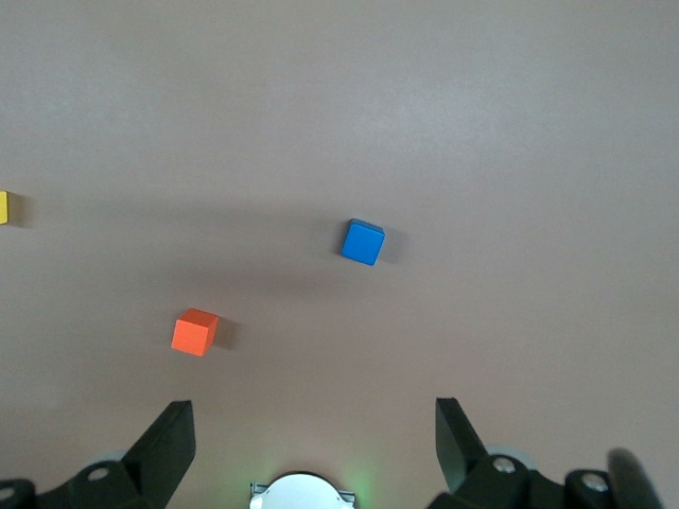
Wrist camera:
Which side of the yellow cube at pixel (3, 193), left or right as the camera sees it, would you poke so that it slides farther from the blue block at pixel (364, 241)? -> right
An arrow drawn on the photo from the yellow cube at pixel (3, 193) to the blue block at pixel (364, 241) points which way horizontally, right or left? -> right
